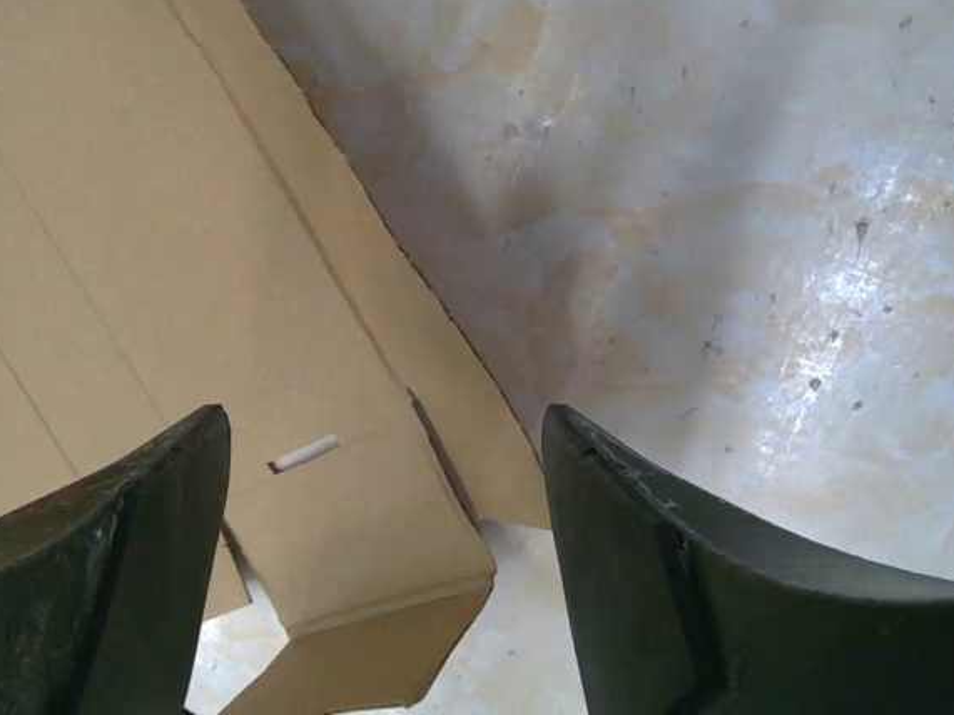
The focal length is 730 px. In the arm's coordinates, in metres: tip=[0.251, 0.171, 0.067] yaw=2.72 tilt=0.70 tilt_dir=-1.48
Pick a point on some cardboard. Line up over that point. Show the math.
Cardboard: at (87, 254)
Spot straight below the gripper: (464, 345)
Error right in the image: about -0.131 m
Error up in the image: about 0.015 m
Image right, in the arm's axes = (cos(yaw), sin(yaw)) = (cos(2.72), sin(2.72)) = (-0.912, 0.409)
Image up, in the arm's axes = (-sin(yaw), cos(yaw)) = (-0.409, -0.912)
Move = error right * image right + error up * image up = -0.131 * (-0.912, 0.409) + 0.015 * (-0.409, -0.912) = (0.113, -0.067) m
New position = tip + move = (0.251, 0.171) + (0.113, -0.067) = (0.364, 0.104) m
Length of the move = sqrt(0.113^2 + (-0.067)^2) = 0.131 m
Already lined up (within 0.02 m)? 0.131 >= 0.02, so no
